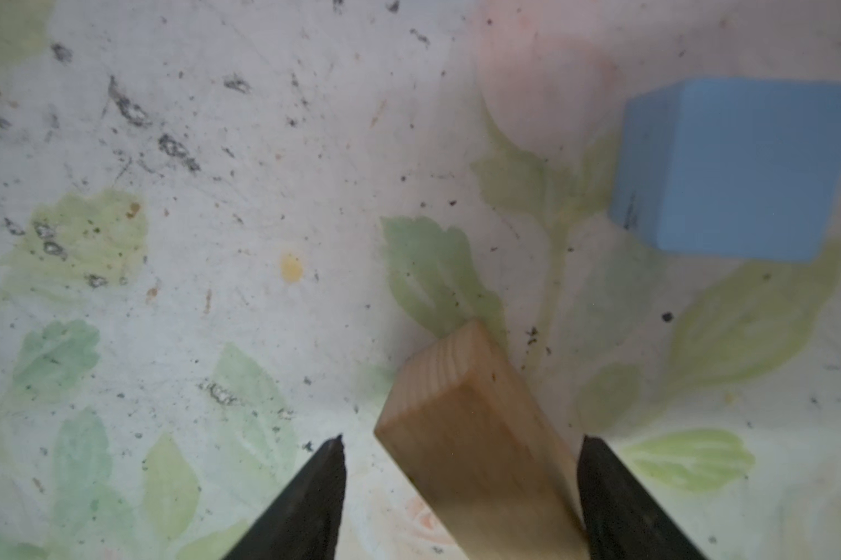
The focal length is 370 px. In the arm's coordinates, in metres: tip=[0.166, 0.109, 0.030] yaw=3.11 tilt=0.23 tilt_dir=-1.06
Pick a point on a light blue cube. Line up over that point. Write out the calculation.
Light blue cube: at (740, 166)
Going straight down, the gripper lands at: (458, 458)
Offset right in the image ≈ 0.053 m
Offset up in the image ≈ 0.069 m
Image right, in the arm's axes = (cos(yaw), sin(yaw)) = (cos(3.11), sin(3.11)) = (-1.000, 0.032)
Image up, in the arm's axes = (-sin(yaw), cos(yaw)) = (-0.032, -1.000)
Move = offset right × image right + offset up × image up = 0.053 × (-1.000, 0.032) + 0.069 × (-0.032, -1.000) = (-0.055, -0.067) m
Target = tip + move = (0.166, 0.109) + (-0.055, -0.067) = (0.111, 0.042) m
Distance to move = √((-0.055)² + (-0.067)²) = 0.087 m
Lined up to begin with (within 0.02 m)? 0.087 ≥ 0.02, so no
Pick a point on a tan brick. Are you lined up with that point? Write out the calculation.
Tan brick: at (481, 443)
Going straight down, the gripper lands at: (458, 458)
Offset right in the image ≈ 0.007 m
Offset up in the image ≈ 0.012 m
Image right, in the arm's axes = (cos(yaw), sin(yaw)) = (cos(3.11), sin(3.11)) = (-1.000, 0.032)
Image up, in the arm's axes = (-sin(yaw), cos(yaw)) = (-0.032, -1.000)
Move = offset right × image right + offset up × image up = 0.007 × (-1.000, 0.032) + 0.012 × (-0.032, -1.000) = (-0.007, -0.012) m
Target = tip + move = (0.166, 0.109) + (-0.007, -0.012) = (0.159, 0.097) m
Distance to move = √((-0.007)² + (-0.012)²) = 0.014 m
Lined up (within 0.02 m)? 0.014 < 0.02, so yes
